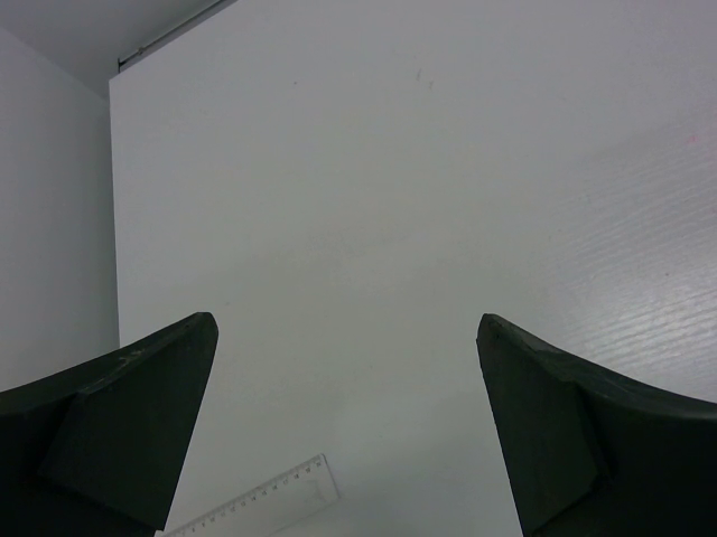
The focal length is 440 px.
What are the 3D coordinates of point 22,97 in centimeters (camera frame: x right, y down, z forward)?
(-40.3, -21.1, 51.5)

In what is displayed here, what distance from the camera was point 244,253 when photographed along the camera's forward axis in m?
0.39

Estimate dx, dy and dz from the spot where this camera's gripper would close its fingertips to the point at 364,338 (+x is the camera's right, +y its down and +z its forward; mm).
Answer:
(8, 31, 179)

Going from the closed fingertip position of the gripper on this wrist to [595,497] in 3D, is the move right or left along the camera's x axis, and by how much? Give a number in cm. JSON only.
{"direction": "right", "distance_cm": 4.7}

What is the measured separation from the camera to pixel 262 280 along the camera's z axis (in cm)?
37.7

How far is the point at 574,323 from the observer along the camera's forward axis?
28.0 centimetres

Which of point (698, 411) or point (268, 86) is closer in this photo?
point (698, 411)

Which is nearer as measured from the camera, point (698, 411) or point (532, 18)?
point (698, 411)

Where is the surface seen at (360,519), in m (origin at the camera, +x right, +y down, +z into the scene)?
(-0.001, 0.166, 0.295)

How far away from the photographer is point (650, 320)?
0.868 ft

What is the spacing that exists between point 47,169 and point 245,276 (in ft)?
1.08

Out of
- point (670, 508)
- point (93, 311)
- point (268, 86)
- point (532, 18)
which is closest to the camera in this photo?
point (670, 508)

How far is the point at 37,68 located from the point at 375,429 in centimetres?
60.4

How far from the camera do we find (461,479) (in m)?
0.28

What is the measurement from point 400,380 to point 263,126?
27.5 centimetres

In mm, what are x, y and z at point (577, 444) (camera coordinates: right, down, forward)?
(41, 32, 81)

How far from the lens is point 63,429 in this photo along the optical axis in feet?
0.25

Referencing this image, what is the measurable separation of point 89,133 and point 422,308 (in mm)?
538

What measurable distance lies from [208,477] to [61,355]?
24.7cm

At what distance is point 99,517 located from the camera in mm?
86

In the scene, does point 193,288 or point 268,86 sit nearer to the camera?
point 193,288

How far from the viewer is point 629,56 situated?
1.027 feet

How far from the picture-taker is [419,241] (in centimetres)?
33.4

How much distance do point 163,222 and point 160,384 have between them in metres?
0.37

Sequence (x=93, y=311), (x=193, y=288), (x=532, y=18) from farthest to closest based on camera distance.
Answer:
(x=93, y=311) → (x=193, y=288) → (x=532, y=18)

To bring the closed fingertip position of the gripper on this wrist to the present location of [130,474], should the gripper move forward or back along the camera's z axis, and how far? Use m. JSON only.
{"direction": "back", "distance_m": 0.053}

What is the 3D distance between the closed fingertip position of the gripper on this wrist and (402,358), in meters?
0.17
